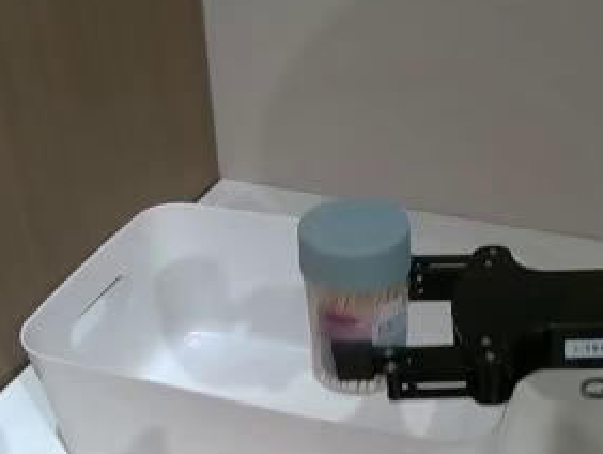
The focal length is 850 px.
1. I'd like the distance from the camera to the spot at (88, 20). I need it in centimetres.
Looks like 68.4 centimetres.
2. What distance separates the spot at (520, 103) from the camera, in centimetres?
The spot at (520, 103) sits about 76.9 centimetres away.
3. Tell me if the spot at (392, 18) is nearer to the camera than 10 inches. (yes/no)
No.
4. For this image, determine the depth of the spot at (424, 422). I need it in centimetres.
Approximately 60.5 centimetres.
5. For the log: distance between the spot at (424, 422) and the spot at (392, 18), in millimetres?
Best guess: 375 millimetres.
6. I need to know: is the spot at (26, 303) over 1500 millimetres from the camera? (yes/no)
No.
